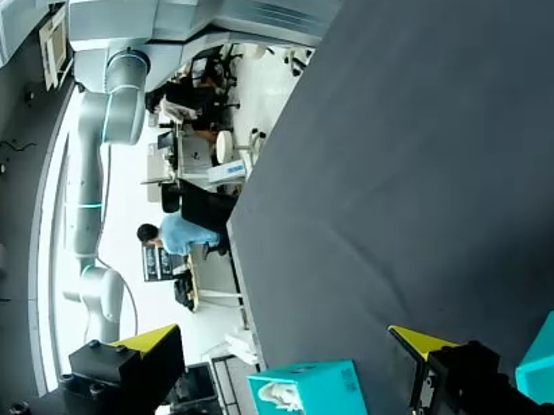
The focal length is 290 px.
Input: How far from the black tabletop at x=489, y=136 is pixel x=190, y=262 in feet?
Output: 8.9
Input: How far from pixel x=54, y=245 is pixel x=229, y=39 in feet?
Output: 11.4
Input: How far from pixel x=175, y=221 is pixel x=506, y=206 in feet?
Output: 8.3
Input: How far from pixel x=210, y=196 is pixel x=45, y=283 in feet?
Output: 7.3
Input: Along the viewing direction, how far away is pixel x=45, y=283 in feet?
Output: 7.6
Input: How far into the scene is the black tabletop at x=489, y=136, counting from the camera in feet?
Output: 0.9
